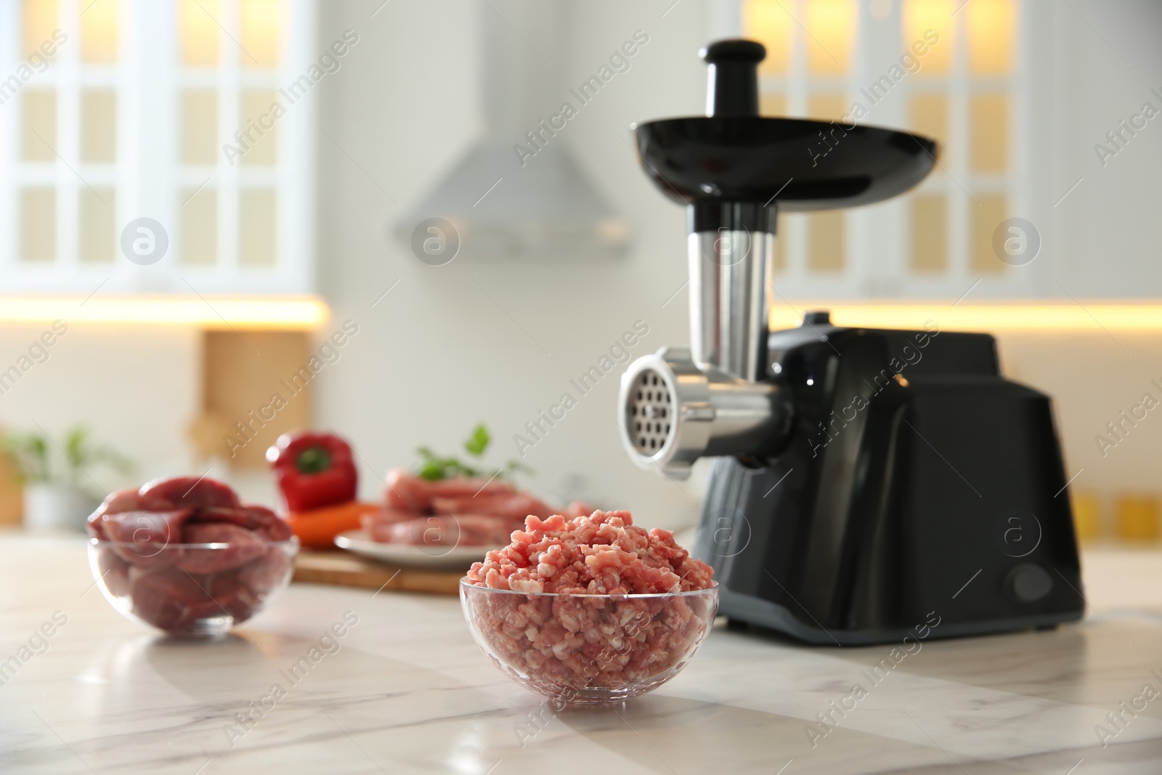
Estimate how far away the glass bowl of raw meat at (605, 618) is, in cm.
60.9
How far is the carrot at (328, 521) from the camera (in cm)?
142.4
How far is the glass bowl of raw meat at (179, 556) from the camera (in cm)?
82.0
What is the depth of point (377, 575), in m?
1.177
